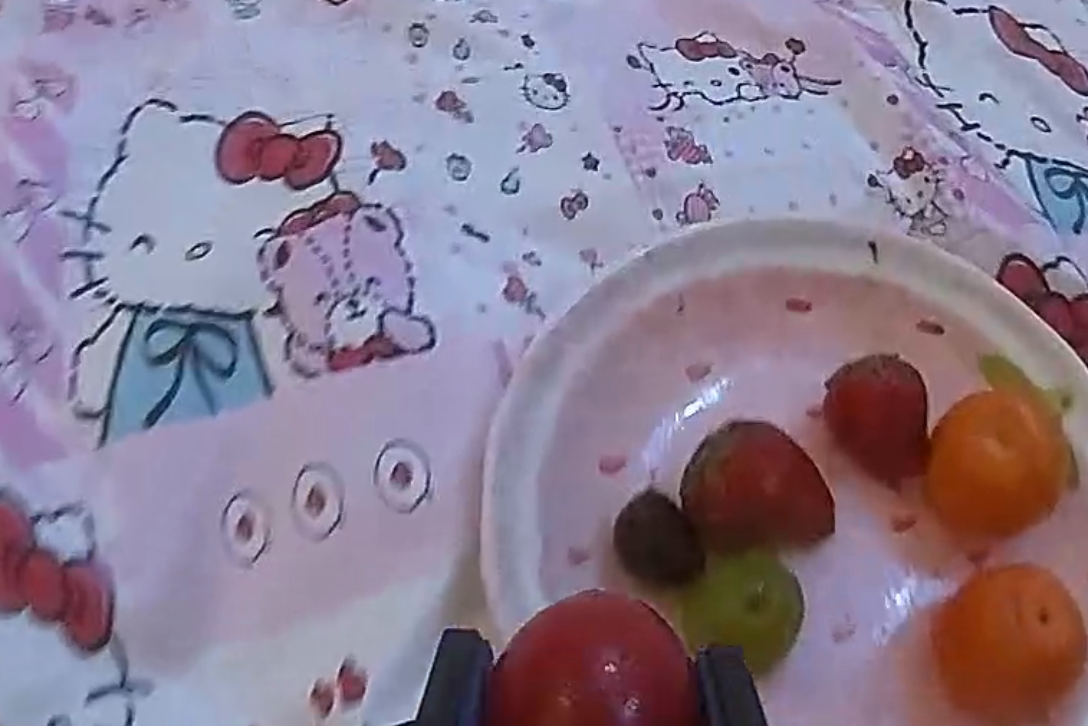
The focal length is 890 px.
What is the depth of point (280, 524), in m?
0.220
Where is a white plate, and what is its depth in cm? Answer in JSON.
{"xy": [541, 383], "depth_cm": 23.4}
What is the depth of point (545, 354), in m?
0.236
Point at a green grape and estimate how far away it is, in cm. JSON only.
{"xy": [745, 605], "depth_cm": 21.0}
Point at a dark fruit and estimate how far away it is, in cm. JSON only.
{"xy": [656, 536], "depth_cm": 22.5}
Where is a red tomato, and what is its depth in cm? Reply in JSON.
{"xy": [591, 716], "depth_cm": 10.3}
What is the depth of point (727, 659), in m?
0.114
